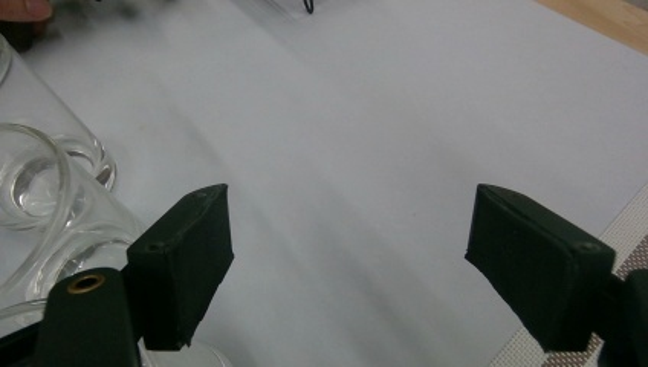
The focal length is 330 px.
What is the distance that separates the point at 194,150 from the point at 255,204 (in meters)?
0.058

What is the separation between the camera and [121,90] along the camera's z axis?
0.240m

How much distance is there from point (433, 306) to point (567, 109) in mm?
159

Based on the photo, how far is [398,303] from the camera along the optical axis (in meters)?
0.161

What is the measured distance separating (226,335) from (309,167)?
0.329 ft

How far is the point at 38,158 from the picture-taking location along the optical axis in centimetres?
19.0

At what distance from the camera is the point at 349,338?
15.5 cm

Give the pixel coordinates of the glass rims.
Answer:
(48, 190)

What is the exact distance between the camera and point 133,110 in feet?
0.756

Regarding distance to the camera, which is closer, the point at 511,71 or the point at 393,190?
the point at 393,190

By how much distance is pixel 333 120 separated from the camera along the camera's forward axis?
0.714ft

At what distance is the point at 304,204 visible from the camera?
190 mm

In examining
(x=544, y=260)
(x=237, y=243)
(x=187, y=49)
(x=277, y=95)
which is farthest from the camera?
(x=187, y=49)

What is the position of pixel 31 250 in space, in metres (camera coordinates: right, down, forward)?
(-0.161, 0.037, 0.182)

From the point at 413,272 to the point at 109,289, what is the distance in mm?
139

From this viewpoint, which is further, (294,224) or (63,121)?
(63,121)

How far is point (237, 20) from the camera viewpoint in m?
0.273

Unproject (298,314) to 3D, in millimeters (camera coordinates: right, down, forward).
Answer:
(-12, 64, 161)
